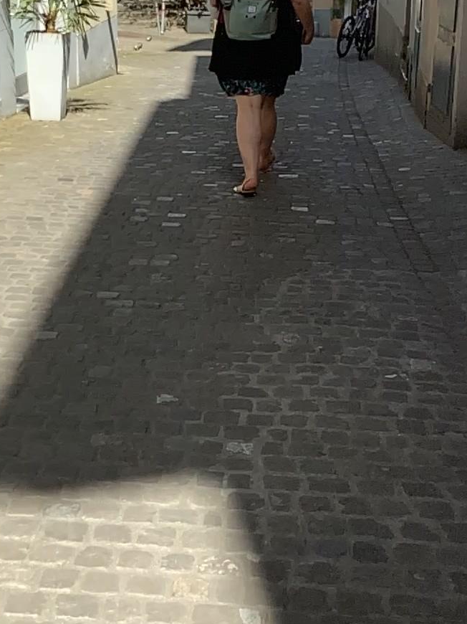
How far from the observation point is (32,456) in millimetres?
3033

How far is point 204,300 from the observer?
14.4ft

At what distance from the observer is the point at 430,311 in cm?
435

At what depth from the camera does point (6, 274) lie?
4.56m

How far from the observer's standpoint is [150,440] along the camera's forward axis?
3174 mm

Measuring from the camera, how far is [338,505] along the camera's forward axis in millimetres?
2874
